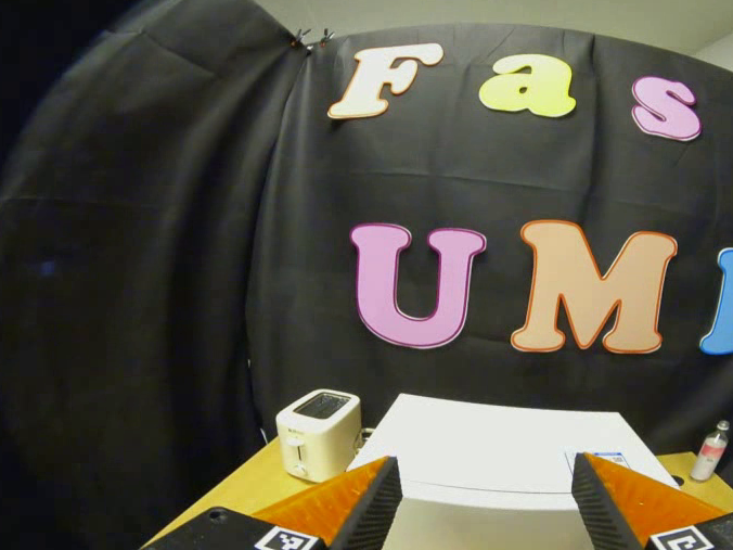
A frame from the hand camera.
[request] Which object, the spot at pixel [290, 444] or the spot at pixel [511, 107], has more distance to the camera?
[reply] spot at pixel [511, 107]
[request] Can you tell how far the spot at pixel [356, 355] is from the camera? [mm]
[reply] 807
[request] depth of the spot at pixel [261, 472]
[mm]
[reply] 587
